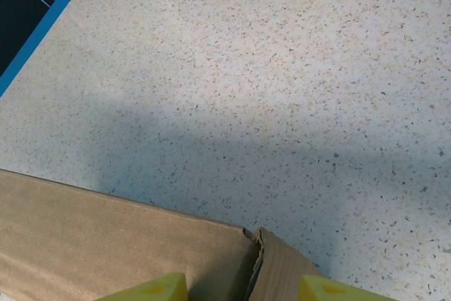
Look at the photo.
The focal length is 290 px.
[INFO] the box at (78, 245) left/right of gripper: left
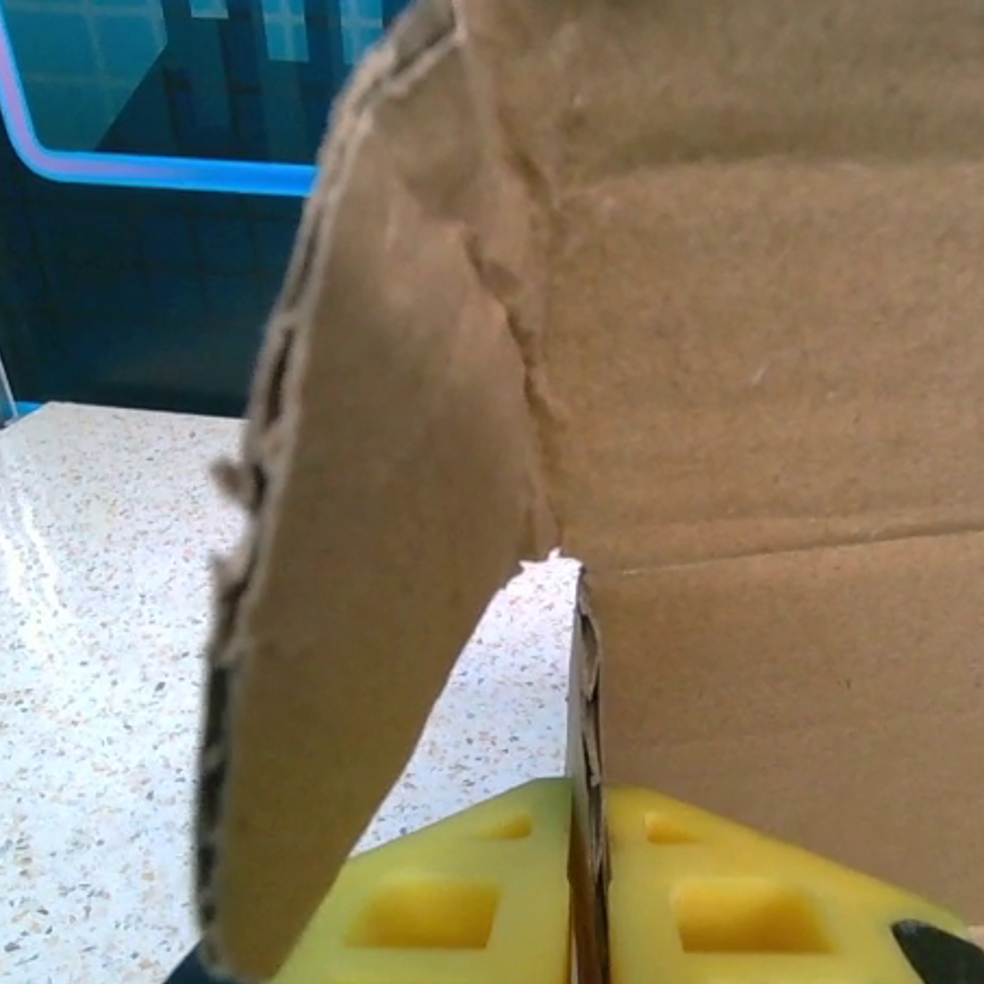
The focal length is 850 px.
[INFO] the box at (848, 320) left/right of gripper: right
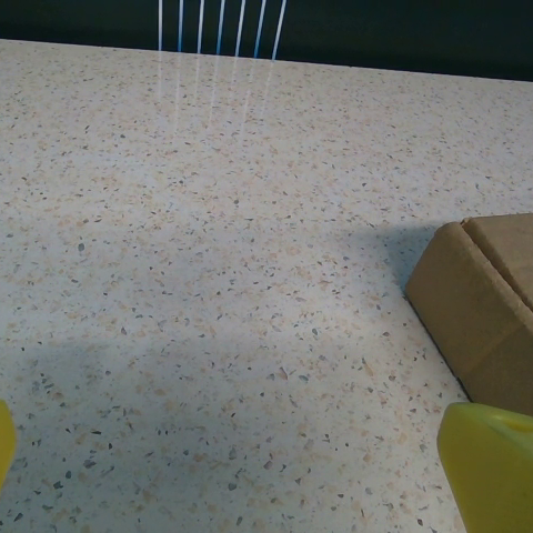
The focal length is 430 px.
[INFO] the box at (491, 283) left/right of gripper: right
